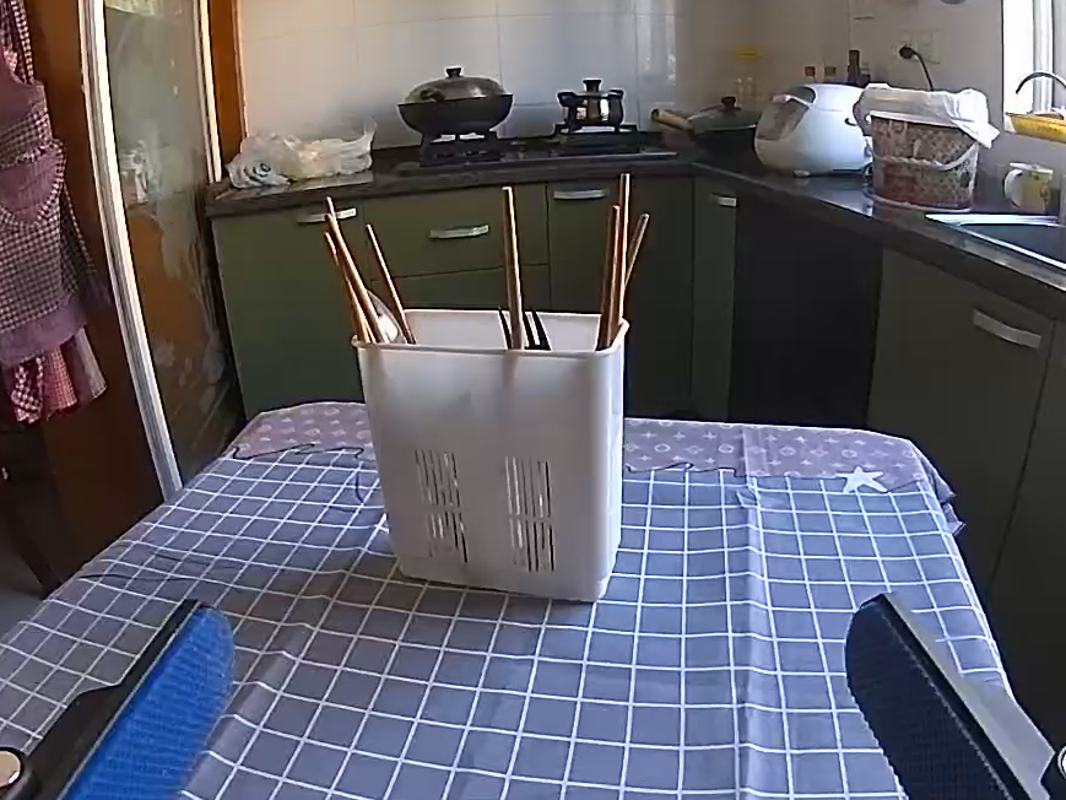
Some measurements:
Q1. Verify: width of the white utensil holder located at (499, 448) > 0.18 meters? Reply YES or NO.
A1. NO

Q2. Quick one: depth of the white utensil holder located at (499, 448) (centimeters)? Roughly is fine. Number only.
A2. 40

